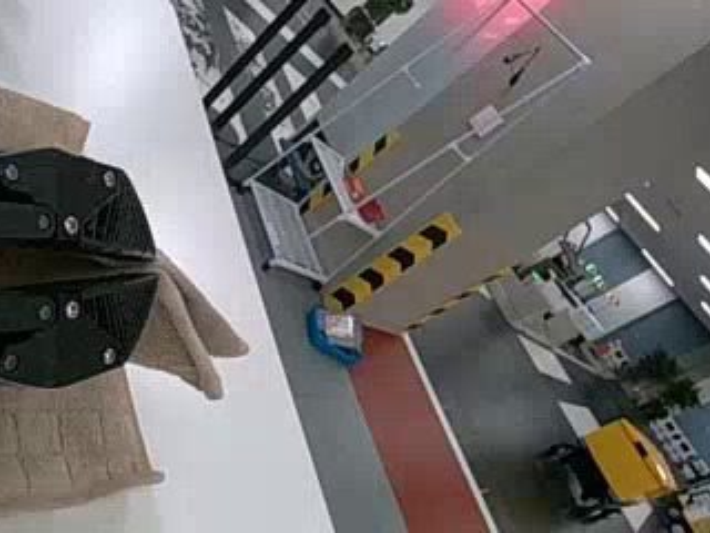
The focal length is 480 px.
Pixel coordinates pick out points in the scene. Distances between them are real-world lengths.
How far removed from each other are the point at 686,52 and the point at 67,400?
7.589 ft

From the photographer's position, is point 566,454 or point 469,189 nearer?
point 469,189

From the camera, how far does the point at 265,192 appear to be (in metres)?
2.58

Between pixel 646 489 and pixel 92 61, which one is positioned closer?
pixel 92 61

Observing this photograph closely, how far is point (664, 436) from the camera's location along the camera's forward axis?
40.188 feet

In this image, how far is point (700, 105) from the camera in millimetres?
2168

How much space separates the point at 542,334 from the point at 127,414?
7.98 meters

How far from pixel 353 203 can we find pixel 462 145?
59.2cm

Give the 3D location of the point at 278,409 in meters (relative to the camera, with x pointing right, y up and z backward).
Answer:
(-0.082, -0.152, -0.507)

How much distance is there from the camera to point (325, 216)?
2700mm

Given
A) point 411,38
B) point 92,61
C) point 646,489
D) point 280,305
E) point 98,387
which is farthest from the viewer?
point 646,489

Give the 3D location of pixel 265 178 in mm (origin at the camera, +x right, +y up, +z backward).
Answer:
(-530, 513, -2781)

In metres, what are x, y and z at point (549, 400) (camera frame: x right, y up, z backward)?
(2.229, -1.552, -5.747)

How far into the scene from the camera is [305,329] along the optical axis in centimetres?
230.7

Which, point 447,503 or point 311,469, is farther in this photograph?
point 447,503

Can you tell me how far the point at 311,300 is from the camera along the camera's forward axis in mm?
2519

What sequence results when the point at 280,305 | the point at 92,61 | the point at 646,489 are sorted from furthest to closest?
the point at 646,489, the point at 280,305, the point at 92,61

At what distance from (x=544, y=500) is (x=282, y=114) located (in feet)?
10.83

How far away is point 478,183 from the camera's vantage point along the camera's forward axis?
2250 mm

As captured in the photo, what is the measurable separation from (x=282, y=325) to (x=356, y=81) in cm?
156.0

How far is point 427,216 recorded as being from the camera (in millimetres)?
2359

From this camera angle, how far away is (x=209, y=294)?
52.6 centimetres

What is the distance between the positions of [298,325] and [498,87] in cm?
146.3
